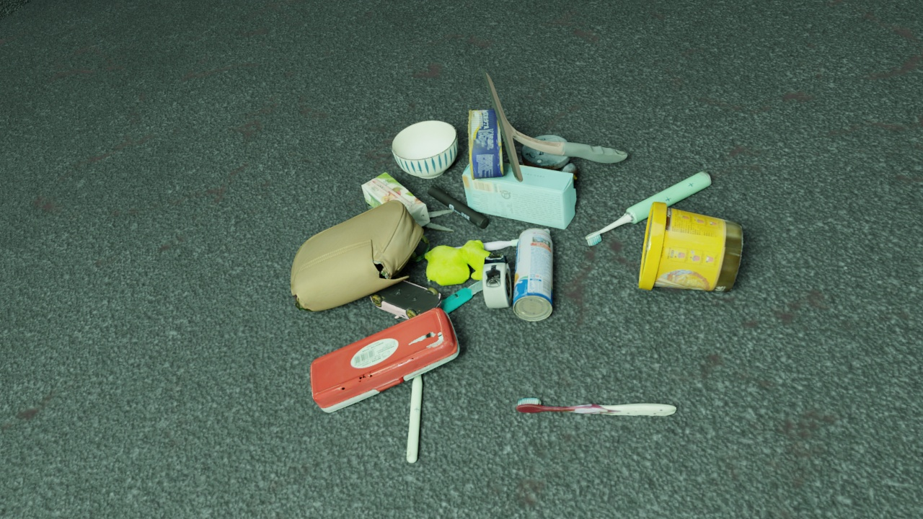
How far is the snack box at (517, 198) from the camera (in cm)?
104.2
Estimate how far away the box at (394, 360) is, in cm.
87.1
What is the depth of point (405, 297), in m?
0.928
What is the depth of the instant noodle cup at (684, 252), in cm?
87.5
